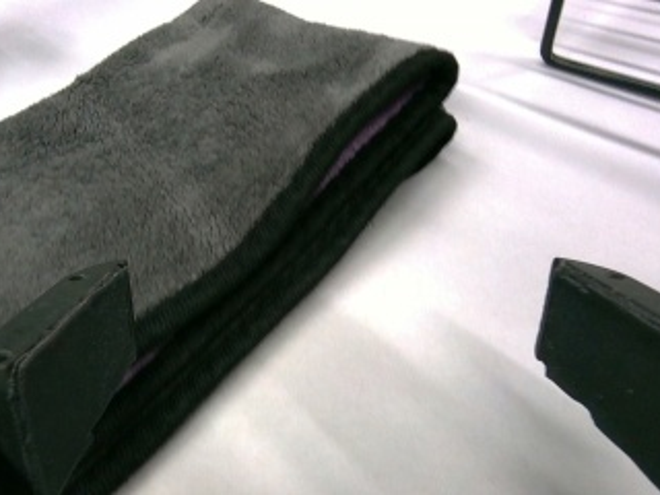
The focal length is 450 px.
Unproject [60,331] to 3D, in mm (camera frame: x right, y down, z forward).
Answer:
(-41, 13, 65)

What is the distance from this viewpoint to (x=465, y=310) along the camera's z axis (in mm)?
135

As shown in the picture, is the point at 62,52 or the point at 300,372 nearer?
the point at 300,372

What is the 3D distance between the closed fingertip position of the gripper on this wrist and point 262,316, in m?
0.034

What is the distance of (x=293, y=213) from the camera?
137 mm

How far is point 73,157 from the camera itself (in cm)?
16.6

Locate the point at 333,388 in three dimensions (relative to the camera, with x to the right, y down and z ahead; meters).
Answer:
(0.001, 0.040, 0.127)

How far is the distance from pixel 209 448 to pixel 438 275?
0.085 meters

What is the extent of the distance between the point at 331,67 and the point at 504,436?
0.132m

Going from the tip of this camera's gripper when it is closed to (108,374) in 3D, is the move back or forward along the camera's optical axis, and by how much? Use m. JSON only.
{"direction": "back", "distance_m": 0.034}

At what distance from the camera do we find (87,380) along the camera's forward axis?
0.072 m

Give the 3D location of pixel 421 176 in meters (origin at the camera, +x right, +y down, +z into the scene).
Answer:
(0.033, -0.026, 0.166)

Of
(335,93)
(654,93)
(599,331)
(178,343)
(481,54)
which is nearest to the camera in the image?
(599,331)

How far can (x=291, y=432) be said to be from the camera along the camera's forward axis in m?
0.121

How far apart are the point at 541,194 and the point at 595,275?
0.077 meters

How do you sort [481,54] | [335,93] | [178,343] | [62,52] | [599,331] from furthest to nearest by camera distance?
[62,52]
[481,54]
[335,93]
[178,343]
[599,331]

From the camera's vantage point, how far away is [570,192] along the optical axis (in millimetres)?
153

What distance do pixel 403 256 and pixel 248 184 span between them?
55 millimetres

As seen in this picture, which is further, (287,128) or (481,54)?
(481,54)

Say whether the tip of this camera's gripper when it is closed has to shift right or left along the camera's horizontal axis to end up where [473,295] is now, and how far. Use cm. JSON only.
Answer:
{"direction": "right", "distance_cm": 4.3}

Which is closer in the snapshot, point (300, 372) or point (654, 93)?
point (300, 372)

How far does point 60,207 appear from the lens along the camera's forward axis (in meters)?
0.151

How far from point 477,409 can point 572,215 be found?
0.071m

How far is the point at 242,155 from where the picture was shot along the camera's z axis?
0.151 meters

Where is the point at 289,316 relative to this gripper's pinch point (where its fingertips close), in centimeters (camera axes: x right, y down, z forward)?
(-1.3, 1.3, 2.8)

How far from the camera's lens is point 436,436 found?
0.117 metres

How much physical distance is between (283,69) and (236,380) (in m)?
0.119
